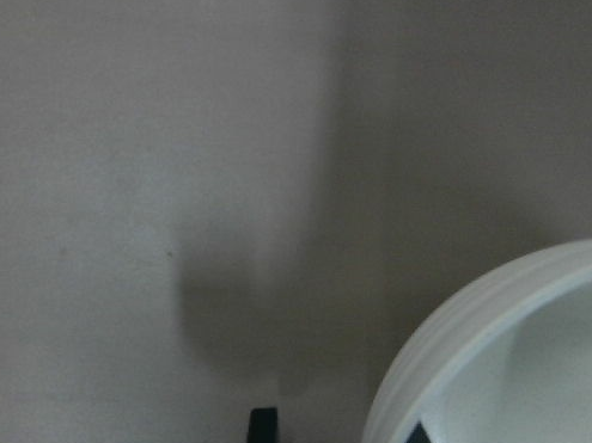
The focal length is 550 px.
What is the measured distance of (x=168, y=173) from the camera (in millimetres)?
174

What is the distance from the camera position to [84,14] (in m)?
0.164

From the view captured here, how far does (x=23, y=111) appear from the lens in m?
0.168

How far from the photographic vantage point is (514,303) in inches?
5.64

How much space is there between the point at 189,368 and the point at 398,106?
0.361ft

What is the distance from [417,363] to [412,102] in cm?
8.1

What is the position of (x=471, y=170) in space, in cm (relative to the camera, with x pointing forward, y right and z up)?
(18.2, 5.7, 1.7)

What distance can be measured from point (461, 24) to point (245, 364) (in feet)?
0.425

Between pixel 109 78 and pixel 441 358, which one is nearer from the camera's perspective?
pixel 441 358

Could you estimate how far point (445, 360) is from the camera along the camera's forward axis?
140mm

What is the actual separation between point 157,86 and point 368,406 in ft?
0.421

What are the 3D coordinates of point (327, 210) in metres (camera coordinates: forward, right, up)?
(0.180, 0.010, 0.003)

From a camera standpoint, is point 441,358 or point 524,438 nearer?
point 441,358

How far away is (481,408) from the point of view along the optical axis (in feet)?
0.574

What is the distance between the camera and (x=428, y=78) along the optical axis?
0.176 m

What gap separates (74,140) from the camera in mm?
170

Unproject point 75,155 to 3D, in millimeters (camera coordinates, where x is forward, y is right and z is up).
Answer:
(171, -68, 20)

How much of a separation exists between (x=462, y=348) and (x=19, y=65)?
14.9 cm

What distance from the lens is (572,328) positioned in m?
0.169

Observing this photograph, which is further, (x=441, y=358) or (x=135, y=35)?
(x=135, y=35)
